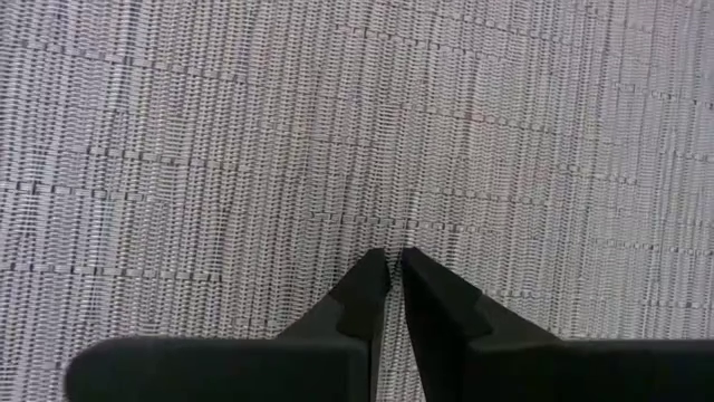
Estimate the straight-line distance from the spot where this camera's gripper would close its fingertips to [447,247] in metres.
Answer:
0.02

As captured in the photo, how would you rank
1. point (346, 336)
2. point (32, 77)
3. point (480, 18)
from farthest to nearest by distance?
1. point (480, 18)
2. point (32, 77)
3. point (346, 336)

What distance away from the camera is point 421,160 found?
10.9 cm

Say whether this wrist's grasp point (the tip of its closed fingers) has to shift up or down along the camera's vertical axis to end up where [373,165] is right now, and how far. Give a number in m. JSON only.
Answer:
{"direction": "up", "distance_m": 0.031}

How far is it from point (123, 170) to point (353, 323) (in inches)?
2.91

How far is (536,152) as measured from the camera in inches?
4.56

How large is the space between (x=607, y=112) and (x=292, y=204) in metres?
0.11

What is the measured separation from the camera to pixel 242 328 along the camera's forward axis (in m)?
0.10

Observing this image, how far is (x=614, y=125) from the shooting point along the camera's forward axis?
0.398 ft

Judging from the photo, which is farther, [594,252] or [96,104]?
[594,252]

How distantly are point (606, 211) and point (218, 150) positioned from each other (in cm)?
12.6

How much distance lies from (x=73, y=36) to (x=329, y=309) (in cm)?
9.4

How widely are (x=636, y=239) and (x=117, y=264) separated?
0.534ft

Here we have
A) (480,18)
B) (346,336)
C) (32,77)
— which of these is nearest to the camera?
(346,336)

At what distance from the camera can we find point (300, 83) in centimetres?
10.1

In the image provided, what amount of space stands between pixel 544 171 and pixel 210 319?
11.1cm

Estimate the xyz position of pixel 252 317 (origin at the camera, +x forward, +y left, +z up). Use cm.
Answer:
(10.1, 3.0, -3.1)

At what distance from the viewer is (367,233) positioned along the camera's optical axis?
0.11 metres

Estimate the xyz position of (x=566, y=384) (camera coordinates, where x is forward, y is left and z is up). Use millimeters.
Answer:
(38, -22, -19)

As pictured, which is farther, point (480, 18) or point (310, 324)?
point (480, 18)

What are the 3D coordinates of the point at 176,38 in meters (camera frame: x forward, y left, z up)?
(0.095, 0.049, 0.044)

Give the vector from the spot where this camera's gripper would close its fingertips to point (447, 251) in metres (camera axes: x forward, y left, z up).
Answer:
(0.001, -0.017, 0.005)

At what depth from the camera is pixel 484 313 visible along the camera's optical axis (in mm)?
67

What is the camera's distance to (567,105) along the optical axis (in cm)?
11.8

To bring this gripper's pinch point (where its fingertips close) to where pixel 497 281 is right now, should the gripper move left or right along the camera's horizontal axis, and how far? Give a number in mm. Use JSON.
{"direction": "right", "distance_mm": 33}

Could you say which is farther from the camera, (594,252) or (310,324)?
(594,252)

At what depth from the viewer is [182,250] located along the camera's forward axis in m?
0.10
